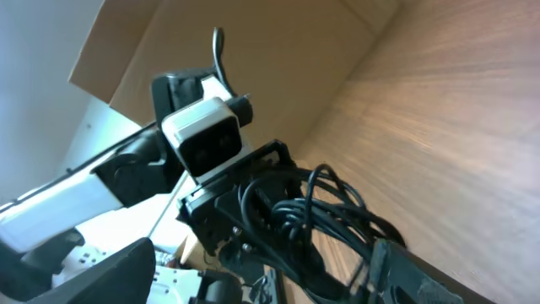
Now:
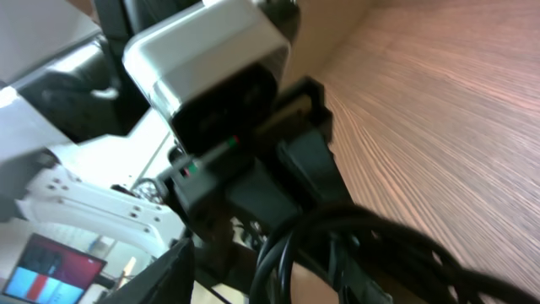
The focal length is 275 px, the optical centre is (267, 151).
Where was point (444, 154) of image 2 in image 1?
[414, 205]
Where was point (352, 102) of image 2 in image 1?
[338, 162]
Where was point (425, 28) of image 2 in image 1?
[390, 98]
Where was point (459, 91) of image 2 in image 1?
[419, 151]
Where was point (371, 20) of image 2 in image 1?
[348, 90]
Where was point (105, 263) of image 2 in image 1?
out of view
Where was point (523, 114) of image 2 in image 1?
[465, 169]
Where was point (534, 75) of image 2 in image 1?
[468, 138]
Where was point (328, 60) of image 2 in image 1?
[316, 124]
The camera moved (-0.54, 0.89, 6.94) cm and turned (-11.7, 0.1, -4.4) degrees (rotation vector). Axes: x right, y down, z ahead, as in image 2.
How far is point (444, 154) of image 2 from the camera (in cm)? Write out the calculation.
Match in image 1: (414, 205)
Lens distortion: small
Without the rotation = (414, 205) rotated by (11.7, -0.1, 4.4) degrees = (408, 159)
Parallax in x = 408 - 444 = -36 px
Pixels from centre = 408 - 267 = 141 px
Depth = (focal length × move right - pixels from centre × move ahead) / parallax = (275 × (-0.54) - 141 × 6.94) / (-36) = (-148.5 - 978.54) / (-36) = -1127.04 / (-36) = 31.3 cm
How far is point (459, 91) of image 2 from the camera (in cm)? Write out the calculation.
Match in image 1: (419, 151)
Lens distortion: small
Without the rotation = (419, 151) rotated by (11.7, -0.1, 4.4) degrees = (423, 106)
Parallax in x = 423 - 459 = -36 px
Pixels from centre = 423 - 267 = 156 px
Depth = (focal length × move right - pixels from centre × move ahead) / parallax = (275 × (-0.54) - 156 × 6.94) / (-36) = (-148.5 - 1082.64) / (-36) = -1231.14 / (-36) = 34.2 cm
